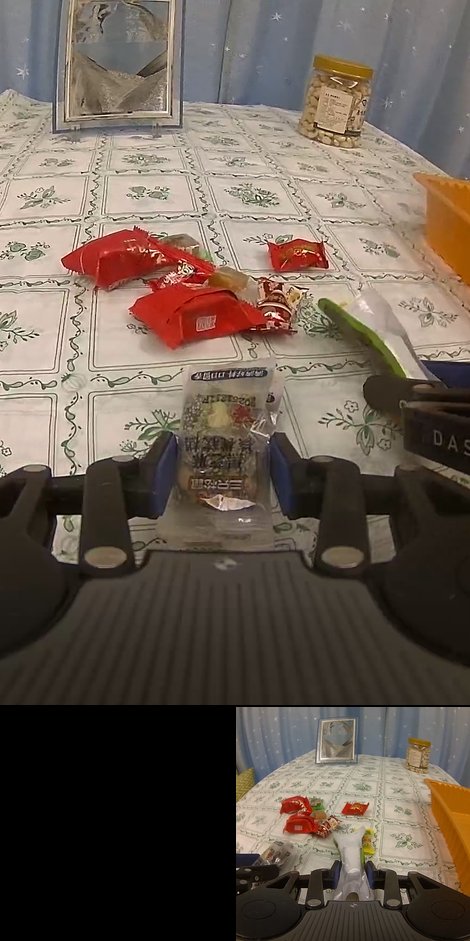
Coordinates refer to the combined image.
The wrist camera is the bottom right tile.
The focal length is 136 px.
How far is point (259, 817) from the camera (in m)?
0.263
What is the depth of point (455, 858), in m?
0.157
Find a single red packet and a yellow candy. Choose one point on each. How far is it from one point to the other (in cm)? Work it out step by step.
Single red packet: pixel (355, 808), depth ≈ 24.8 cm
Yellow candy: pixel (368, 844), depth ≈ 19.6 cm
Gap across the image ≈ 6.5 cm
Depth gap = 24.8 - 19.6 = 5.2 cm
Distance = √(gap across the image² + depth gap²) = √(6.5² + 5.2²) = 8.3 cm
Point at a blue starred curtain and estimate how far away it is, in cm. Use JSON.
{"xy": [264, 734], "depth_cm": 67.0}
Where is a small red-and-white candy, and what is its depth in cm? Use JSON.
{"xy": [328, 826], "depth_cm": 21.6}
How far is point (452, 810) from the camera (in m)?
0.261
